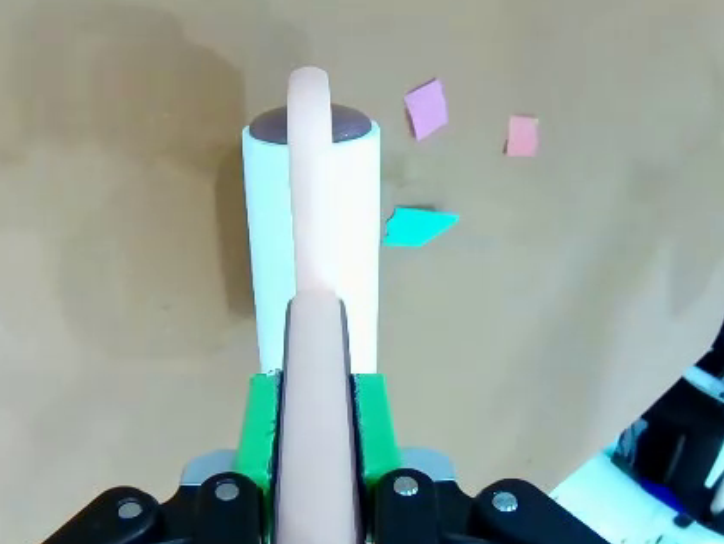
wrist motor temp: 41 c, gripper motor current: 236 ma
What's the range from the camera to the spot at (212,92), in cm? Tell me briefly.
Roughly 21.5cm.
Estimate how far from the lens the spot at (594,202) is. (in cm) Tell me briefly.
Roughly 41.1cm.
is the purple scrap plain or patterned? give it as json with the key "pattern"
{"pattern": "plain"}
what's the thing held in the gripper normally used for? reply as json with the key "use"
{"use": "picking up lint, hair and small bits from surfaces"}
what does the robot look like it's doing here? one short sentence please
it seems to be using a lint roller to pick up scraps of paper.
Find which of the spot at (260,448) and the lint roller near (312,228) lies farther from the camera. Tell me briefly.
That's the lint roller near (312,228).
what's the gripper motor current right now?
236 ma
